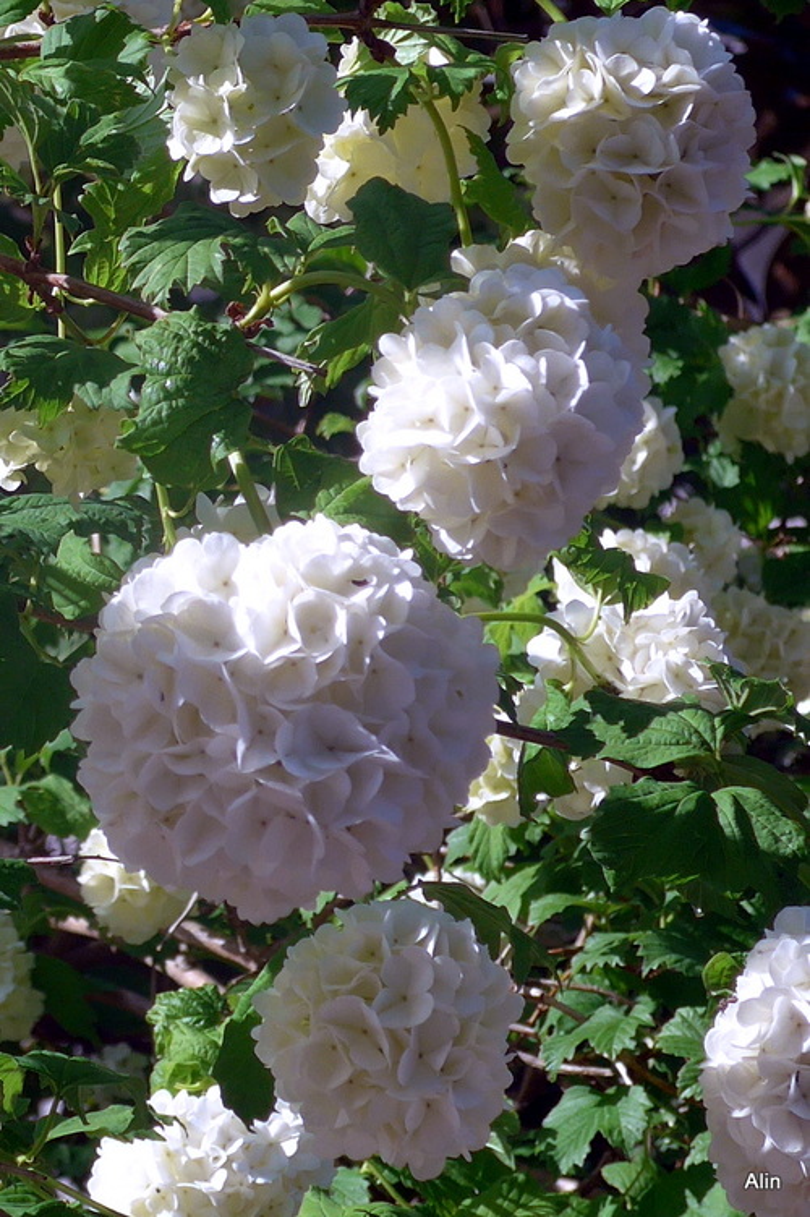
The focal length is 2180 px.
Which one is farther, camera-wise: the green stem at <315, 281> or the large white flower ball at <281, 715>?
the green stem
Quick check: the large white flower ball at <281, 715> wider than 4 centimetres?
yes
What gripper opening do I need for the green stem at <315, 281>? (Unit: centimeters)
0.3 centimetres
How far into the scene is the green leaf at <179, 251>, counting from the camera? (Unit: centimeters)
52.2 centimetres
